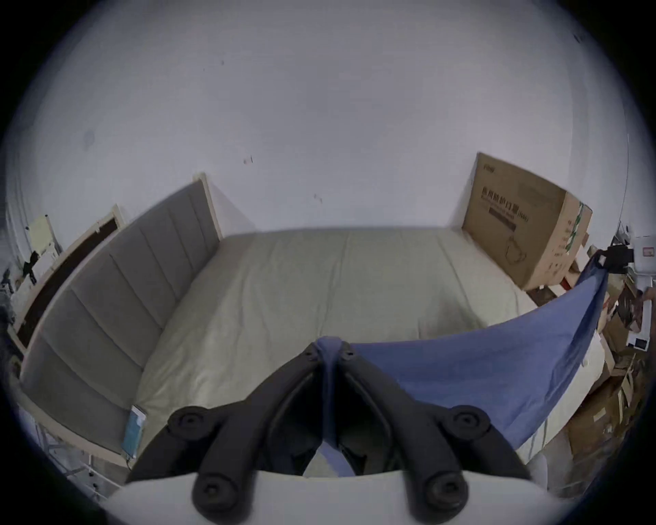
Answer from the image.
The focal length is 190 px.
- How far is the spot at <377, 208> from the bed near <320, 284>?
- Around 0.570m.
- Depth reading at the bed near <320, 284>?
- About 0.683m from the camera.
- Estimate, in the real 3D scene, the distance from the spot at <271, 158> to the spot at <230, 384>.
- Just about 0.913m.
- how far is the spot at <396, 306> from the spot at <374, 241> in real life
- roughly 0.409m
- I'm wondering how far the spot at <328, 230> is from the spot at <281, 156>.
- Estimated: 0.447m.
- What's the camera's distance to the spot at <328, 230>?
- Roughly 1.016m.
